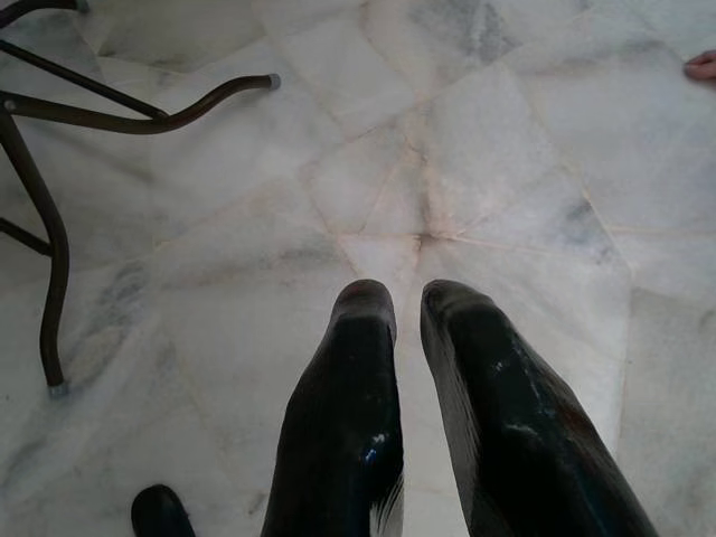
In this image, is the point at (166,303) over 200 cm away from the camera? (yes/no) no
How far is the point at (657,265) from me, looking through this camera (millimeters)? 685 mm
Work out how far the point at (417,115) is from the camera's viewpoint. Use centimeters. 80.2 cm
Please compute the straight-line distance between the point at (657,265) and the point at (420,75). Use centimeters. 51.1 cm
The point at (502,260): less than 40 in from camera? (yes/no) yes
